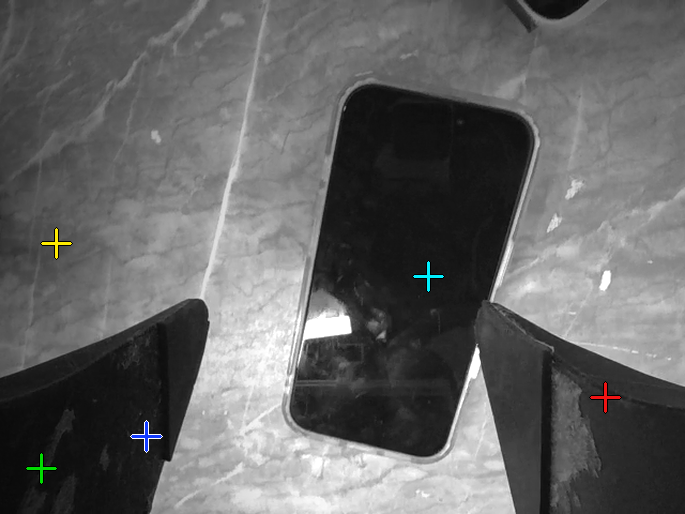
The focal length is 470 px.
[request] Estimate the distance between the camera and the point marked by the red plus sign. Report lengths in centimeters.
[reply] around 7.1 centimeters
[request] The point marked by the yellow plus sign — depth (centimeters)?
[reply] around 20.5 centimeters
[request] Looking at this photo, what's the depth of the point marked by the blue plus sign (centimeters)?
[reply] around 11.0 centimeters
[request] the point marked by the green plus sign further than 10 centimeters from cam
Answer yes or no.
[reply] no
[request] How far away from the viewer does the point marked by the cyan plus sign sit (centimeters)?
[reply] around 17.7 centimeters
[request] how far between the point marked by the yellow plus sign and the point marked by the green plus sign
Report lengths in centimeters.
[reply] around 15.7 centimeters
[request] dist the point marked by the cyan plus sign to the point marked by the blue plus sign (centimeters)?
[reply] around 10.9 centimeters
